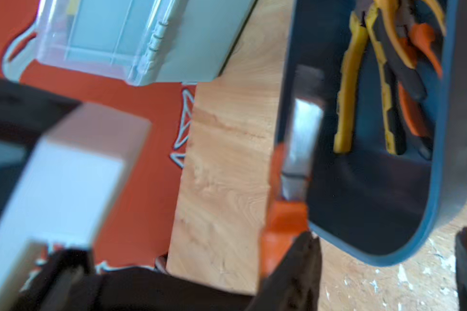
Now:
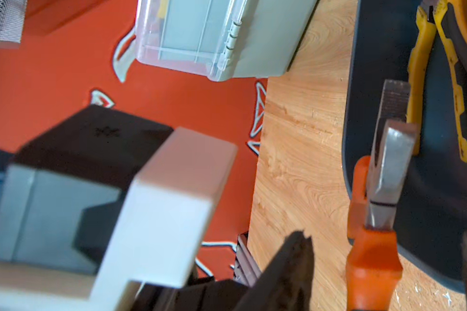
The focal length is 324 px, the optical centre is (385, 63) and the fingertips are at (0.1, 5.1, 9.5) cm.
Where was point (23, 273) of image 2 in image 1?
out of view
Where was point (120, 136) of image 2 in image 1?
[23, 104]
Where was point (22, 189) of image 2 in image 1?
out of view
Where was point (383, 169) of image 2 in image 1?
[293, 140]
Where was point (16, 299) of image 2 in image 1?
out of view
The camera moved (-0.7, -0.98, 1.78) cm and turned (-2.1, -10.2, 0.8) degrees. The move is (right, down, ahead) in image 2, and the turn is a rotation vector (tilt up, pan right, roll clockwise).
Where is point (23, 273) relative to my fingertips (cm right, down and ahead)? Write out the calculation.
Match in image 1: out of view, so can't triangulate
Depth ≈ 9.0 cm
Right of the camera ≈ -10.1 cm
Down from the camera ≈ 5.5 cm
Offset = (right, down, depth) - fingertips = (-10.1, 5.5, 9.0) - (0.1, 5.1, 9.5) = (-10.2, 0.4, -0.5) cm
If I closed now, would that point be between the fingertips? no
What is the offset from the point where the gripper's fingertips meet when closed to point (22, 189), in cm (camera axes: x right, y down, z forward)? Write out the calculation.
Match in image 1: out of view, so can't triangulate
Depth ≈ 8.6 cm
Right of the camera ≈ -9.7 cm
Down from the camera ≈ 3.1 cm
Offset = (right, down, depth) - fingertips = (-9.7, 3.1, 8.6) - (0.1, 5.1, 9.5) = (-9.8, -2.0, -0.9) cm
If I closed now, would that point be between the fingertips? no
